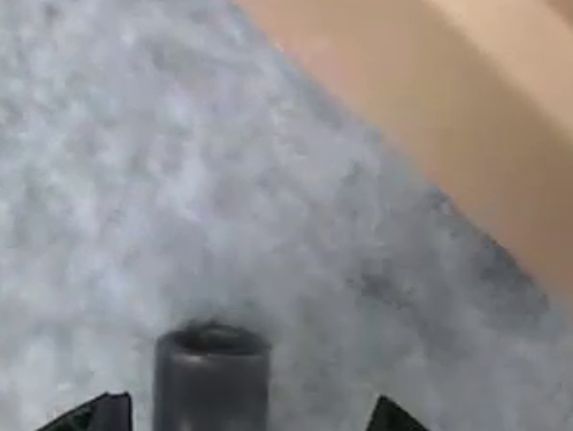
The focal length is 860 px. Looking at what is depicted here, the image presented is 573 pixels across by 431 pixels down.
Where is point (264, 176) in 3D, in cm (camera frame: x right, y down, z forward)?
(-0.4, -0.6, 14.2)

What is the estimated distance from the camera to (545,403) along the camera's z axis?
0.522 ft

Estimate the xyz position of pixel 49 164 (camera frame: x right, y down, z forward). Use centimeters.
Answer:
(-3.7, -0.8, 13.4)

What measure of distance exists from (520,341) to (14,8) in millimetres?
101

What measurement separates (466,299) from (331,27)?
64 mm

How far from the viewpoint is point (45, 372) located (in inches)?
5.45

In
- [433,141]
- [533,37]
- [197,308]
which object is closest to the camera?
[533,37]

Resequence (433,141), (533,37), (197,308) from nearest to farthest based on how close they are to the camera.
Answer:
(533,37) < (433,141) < (197,308)

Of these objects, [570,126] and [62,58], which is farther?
[62,58]

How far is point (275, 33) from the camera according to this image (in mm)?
132

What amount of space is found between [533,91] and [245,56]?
0.068 metres

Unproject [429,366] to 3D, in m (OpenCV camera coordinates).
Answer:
(0.025, 0.026, 0.153)

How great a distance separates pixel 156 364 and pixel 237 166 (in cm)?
3.4

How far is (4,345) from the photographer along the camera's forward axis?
13.6cm

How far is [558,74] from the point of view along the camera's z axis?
0.077 metres

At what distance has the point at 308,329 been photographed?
147 mm

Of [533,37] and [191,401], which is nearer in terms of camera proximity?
[533,37]

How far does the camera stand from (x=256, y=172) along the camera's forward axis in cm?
14.1

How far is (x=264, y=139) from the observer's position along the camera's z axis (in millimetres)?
141

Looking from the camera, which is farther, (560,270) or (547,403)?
(547,403)

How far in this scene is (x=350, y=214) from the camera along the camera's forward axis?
5.75 inches
